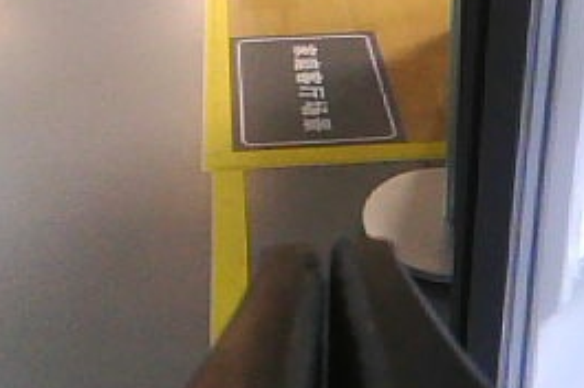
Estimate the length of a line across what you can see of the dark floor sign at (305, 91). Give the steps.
Real size ≈ 28.8 cm
Edge pixels: (235, 94), (387, 88)
Size in the image = sqrt((387 - 235)^2 + (94 - 88)^2) = 152 px
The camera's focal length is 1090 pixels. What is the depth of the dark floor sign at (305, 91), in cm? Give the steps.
Distance = focal length * real size / size in the image = 1090 * 28.8 / 152 = 206.5 cm
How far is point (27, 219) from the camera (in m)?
1.72
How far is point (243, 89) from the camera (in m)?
2.08
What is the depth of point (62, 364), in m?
1.43
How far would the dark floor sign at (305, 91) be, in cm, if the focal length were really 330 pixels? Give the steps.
Distance = focal length * real size / size in the image = 330 * 28.8 / 152 = 62.5 cm
